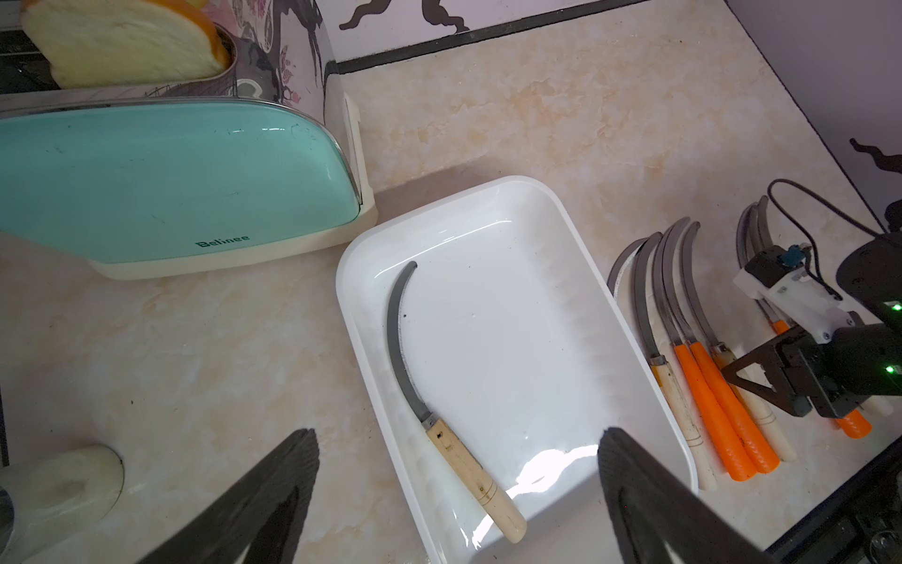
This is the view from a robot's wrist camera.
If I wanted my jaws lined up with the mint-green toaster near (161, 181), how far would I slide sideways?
The off-center distance of the mint-green toaster near (161, 181) from the gripper centerline is 192 mm to the left.
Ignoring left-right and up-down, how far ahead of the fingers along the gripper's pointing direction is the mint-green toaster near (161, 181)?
The fingertips would come level with the mint-green toaster near (161, 181) after a forward move of 147 mm.
